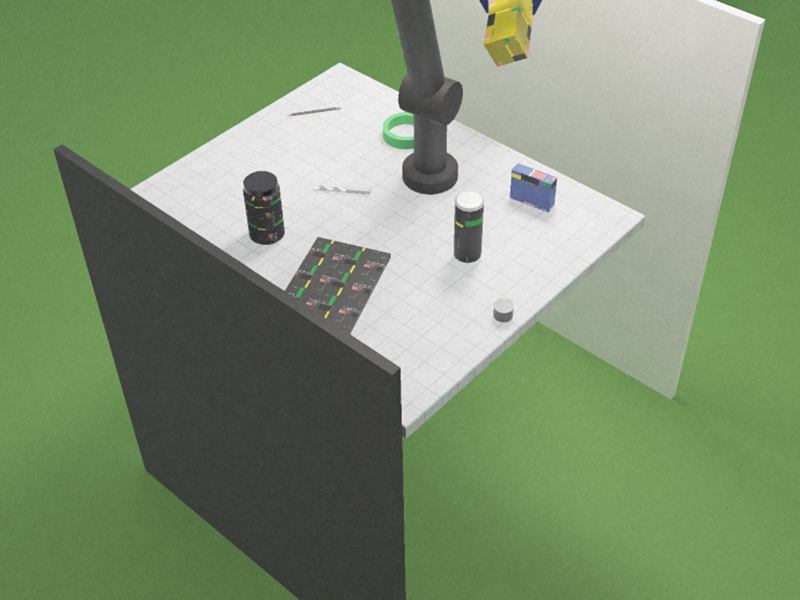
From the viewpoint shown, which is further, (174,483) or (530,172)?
(174,483)

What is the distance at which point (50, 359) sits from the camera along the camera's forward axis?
303.6cm

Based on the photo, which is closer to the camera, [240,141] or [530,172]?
[530,172]

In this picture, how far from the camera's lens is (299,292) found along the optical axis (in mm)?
2028

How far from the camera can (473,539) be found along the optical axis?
102.87 inches

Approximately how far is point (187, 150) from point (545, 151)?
56.29 inches

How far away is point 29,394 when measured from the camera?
294.9cm

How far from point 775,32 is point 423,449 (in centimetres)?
232.1

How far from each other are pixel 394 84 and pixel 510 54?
5.612ft

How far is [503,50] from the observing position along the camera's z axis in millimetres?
2262

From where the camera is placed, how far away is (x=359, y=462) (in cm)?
191.2

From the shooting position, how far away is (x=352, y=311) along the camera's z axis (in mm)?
1992

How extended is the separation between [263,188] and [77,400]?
3.807ft

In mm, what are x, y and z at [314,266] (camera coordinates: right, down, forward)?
(-157, -62, 2077)

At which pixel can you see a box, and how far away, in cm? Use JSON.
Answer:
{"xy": [533, 187], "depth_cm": 217.1}

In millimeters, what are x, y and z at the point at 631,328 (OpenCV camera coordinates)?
(587, 72, 2858)

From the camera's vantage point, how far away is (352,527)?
2.083 meters

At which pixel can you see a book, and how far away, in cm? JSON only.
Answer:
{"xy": [338, 280], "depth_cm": 204.9}

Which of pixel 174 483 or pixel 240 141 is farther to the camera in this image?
pixel 174 483
